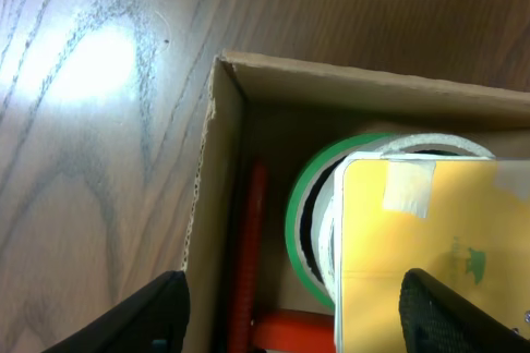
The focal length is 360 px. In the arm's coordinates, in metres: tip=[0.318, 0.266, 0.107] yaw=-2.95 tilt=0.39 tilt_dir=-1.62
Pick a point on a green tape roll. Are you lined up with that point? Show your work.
Green tape roll: pixel (308, 202)
Spot straight below the gripper: (275, 217)
Error right in the picture ≈ 0.011 m
Error up in the picture ≈ 0.017 m
Picture right, in the arm's axes = (cos(yaw), sin(yaw)) = (cos(-2.95), sin(-2.95)) = (-0.982, -0.190)
Picture up, in the arm's axes = (-sin(yaw), cos(yaw)) = (0.190, -0.982)
Move = error right × picture right + error up × picture up = 0.011 × (-0.982, -0.190) + 0.017 × (0.190, -0.982) = (-0.008, -0.019) m
Goal = tip + move = (0.318, 0.266) + (-0.008, -0.019) = (0.310, 0.247) m
Length of the move = √((-0.008)² + (-0.019)²) = 0.021 m
Lined up (within 0.02 m)? 0.021 ≥ 0.02, so no
